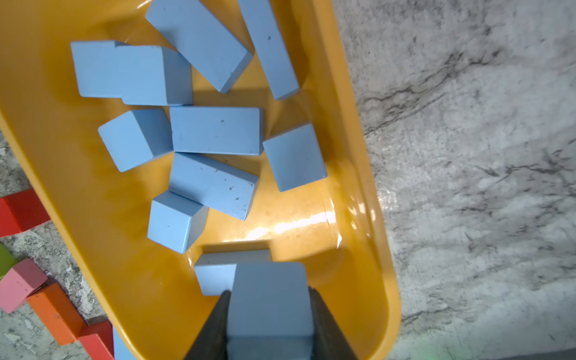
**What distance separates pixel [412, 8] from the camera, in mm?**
131

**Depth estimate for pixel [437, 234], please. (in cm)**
16.6

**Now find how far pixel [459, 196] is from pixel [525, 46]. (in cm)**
8.4

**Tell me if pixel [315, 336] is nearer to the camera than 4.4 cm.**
No.

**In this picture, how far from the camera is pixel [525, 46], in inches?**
5.2

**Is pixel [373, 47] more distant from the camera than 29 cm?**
No.

